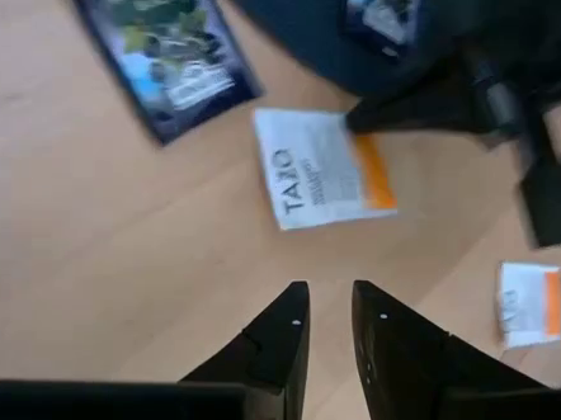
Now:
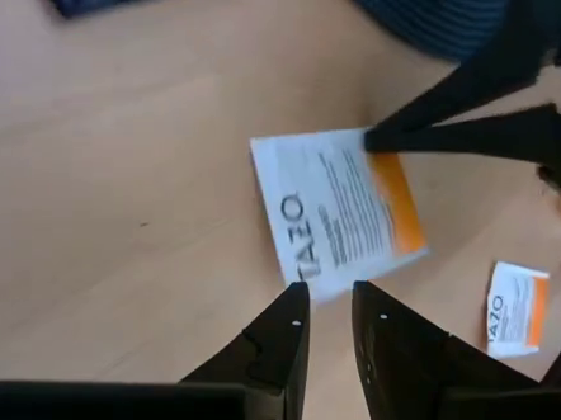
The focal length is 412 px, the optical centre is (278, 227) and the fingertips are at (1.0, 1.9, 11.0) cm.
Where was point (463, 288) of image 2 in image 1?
[473, 287]
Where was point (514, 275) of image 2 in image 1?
[523, 273]
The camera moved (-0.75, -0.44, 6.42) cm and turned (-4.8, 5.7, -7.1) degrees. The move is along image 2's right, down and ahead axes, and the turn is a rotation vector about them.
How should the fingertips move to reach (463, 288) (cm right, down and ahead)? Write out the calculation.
Same point in image 1: (473, 287)
Lens distortion: small
Without the rotation = (473, 287) rotated by (4.8, -5.7, 7.1) degrees = (417, 270)
Shift in x = 417 - 463 = -46 px
Pixels from centre = 417 - 278 = 139 px
Depth = (focal length · move right - pixels from centre · move ahead) / shift = (412 · (-0.75) - 139 · 6.42) / (-46) = (-309 - 892.38) / (-46) = -1201.38 / (-46) = 26.1 cm
Right of the camera = (x - centre x) · depth / focal length = (463 - 278) · 26.1 / 412 = 11.7 cm
Down from the camera = (y - centre y) · depth / focal length = (288 - 227) · 26.1 / 412 = 3.9 cm
From the fingertips = (right, down, depth) - fingertips = (11.7, 3.9, 26.1) - (1.0, 1.9, 11.0) = (10.7, 2.0, 15.1) cm
Would the fingertips close on that exact spot? no
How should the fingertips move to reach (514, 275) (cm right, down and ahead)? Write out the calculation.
Same point in image 1: (523, 273)
Lens distortion: small
Without the rotation = (523, 273) rotated by (4.8, -5.7, 7.1) degrees = (464, 263)
Shift in x = 464 - 514 = -50 px
Pixels from centre = 464 - 278 = 186 px
Depth = (focal length · move right - pixels from centre · move ahead) / shift = (412 · (-0.75) - 186 · 6.42) / (-50) = (-309 - 1194.12) / (-50) = -1503.12 / (-50) = 30.1 cm
Right of the camera ≈ 17.4 cm
Down from the camera ≈ 3.6 cm
From the fingertips = (right, down, depth) - fingertips = (17.4, 3.6, 30.1) - (1.0, 1.9, 11.0) = (16.4, 1.7, 19.1) cm
Would the fingertips close on that exact spot? no
